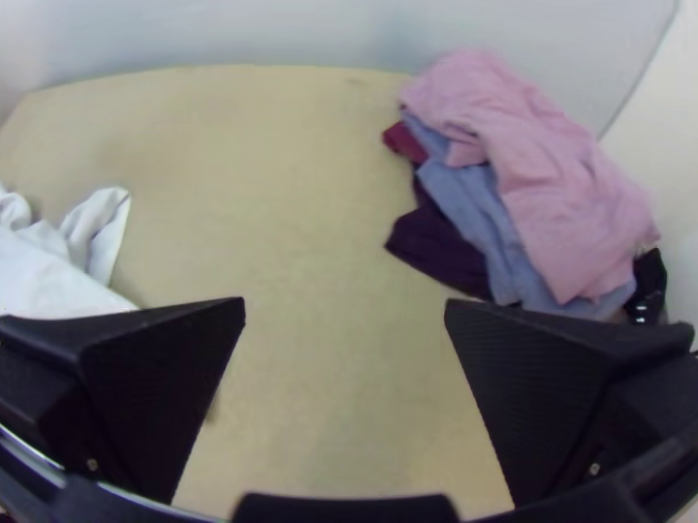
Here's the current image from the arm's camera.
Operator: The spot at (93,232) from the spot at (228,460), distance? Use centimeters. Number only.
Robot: 30.2
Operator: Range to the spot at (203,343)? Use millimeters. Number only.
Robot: 81
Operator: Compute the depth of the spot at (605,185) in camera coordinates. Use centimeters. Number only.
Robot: 22.9
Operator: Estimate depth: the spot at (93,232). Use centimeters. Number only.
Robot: 32.0
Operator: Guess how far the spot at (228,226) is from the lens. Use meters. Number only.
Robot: 0.347
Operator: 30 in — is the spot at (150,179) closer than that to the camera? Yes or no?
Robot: yes
